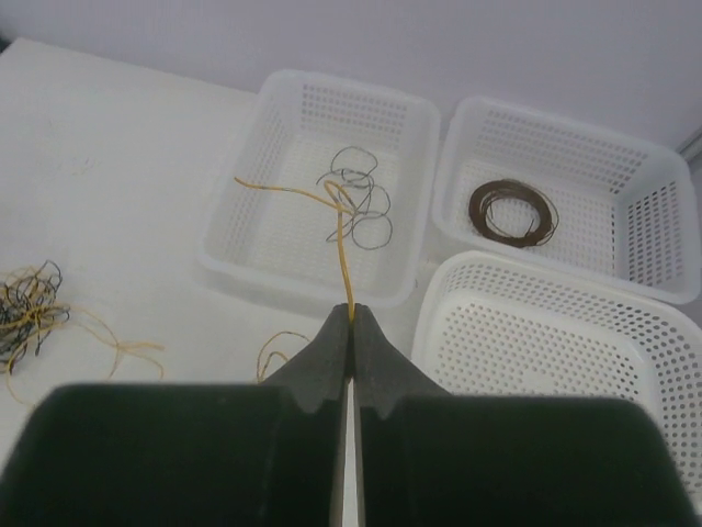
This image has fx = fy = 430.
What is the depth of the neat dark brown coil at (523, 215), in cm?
71.4
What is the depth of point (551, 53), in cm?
59.1
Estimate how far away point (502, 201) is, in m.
0.706
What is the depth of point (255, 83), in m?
0.763
